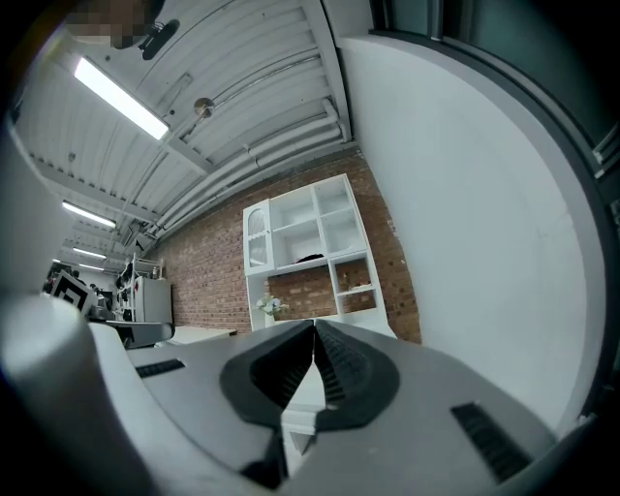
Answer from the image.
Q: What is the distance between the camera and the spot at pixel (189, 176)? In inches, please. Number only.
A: 70.8
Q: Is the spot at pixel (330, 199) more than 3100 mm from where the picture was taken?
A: no
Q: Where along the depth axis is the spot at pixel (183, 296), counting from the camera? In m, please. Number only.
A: 1.883
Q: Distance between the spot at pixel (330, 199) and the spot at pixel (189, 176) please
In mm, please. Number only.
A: 2260
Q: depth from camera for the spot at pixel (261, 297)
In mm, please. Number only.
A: 1247
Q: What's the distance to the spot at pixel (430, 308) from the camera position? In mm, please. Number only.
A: 759
